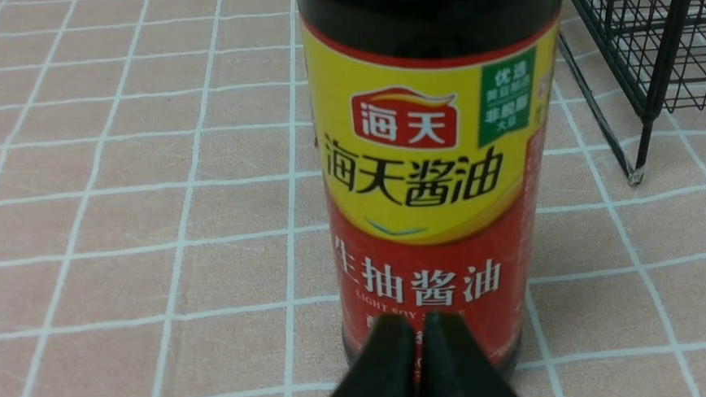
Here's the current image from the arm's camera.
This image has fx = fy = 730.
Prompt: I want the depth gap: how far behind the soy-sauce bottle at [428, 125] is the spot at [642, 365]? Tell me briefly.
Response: 105 mm behind.

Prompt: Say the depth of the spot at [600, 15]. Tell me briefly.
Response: The spot at [600, 15] sits about 417 mm away.

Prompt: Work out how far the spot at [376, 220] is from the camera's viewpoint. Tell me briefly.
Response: It's 194 mm away.

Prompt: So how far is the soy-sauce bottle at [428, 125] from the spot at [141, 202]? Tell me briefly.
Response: About 220 mm apart.

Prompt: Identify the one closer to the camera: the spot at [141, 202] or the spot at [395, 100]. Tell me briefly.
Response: The spot at [395, 100] sits closer.

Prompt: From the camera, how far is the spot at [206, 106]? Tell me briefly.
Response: It's roughly 405 mm from the lens.

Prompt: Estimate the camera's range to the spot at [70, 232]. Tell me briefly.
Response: Roughly 341 mm from the viewpoint.

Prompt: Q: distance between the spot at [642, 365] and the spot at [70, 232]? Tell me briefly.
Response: Estimated: 250 mm.

